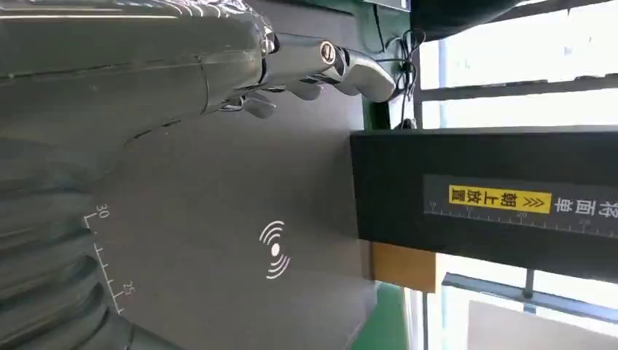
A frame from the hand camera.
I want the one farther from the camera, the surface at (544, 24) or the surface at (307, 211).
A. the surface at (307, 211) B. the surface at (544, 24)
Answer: B
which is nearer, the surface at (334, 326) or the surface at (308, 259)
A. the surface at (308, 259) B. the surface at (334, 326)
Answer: A
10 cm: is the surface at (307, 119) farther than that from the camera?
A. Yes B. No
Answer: A
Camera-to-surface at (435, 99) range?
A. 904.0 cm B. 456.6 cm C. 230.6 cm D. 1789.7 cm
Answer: C
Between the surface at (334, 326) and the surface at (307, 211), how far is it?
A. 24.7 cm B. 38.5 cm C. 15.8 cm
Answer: C
